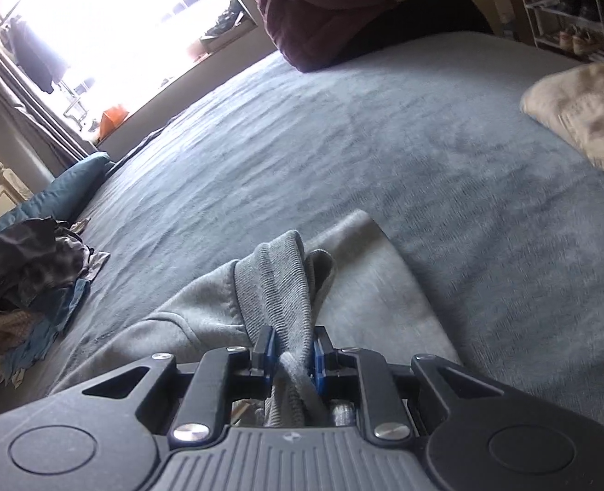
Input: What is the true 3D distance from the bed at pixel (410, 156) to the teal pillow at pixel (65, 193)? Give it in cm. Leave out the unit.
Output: 147.4
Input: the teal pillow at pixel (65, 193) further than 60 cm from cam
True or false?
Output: true
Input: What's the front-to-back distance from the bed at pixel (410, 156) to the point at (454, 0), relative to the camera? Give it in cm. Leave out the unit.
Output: 24.2
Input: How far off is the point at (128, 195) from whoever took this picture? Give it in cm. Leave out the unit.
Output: 90.8
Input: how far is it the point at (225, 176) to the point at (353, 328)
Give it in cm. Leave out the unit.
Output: 44.7
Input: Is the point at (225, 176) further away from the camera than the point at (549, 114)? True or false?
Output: true
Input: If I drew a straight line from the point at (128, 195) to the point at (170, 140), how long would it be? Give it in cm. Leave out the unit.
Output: 31.7
